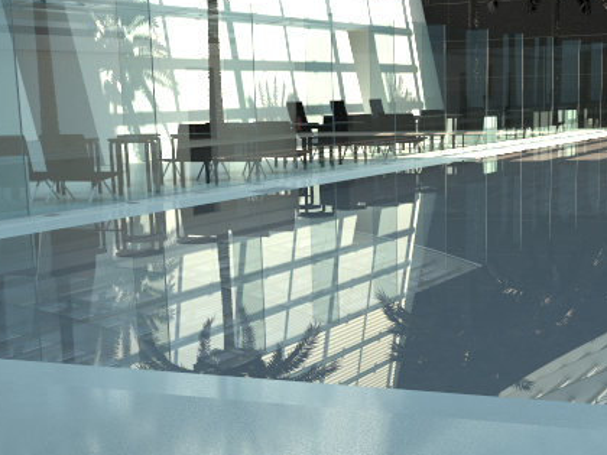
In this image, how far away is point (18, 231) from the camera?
13561 mm

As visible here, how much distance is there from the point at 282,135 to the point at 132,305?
41.1ft

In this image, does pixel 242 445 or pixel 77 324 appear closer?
pixel 242 445

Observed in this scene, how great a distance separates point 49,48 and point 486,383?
10700 mm

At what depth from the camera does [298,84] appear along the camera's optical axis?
2127 centimetres

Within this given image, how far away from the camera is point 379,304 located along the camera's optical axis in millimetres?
8173

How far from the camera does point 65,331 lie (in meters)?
7.51

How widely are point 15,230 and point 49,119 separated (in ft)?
7.00

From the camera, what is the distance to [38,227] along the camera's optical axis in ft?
45.8

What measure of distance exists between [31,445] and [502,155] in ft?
76.2

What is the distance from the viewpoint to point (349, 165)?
2313 centimetres

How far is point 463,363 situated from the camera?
6.26 metres

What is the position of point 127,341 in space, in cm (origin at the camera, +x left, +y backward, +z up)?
(99, -713, -64)

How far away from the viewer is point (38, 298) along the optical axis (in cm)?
887

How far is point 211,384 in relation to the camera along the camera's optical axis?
5.89 metres

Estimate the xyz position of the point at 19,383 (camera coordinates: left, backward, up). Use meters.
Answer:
(1.33, -5.90, -0.73)

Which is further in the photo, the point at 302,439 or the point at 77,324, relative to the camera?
the point at 77,324

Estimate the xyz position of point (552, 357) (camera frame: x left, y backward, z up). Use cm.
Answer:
(-126, -633, -65)

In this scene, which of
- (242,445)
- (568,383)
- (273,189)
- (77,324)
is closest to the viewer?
(242,445)

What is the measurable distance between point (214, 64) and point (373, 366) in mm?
13032

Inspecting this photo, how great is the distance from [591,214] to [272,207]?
13.4 feet

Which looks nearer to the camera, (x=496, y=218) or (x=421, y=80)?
(x=496, y=218)

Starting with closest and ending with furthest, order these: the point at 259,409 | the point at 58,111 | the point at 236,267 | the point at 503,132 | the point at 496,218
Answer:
the point at 259,409 < the point at 236,267 < the point at 496,218 < the point at 58,111 < the point at 503,132
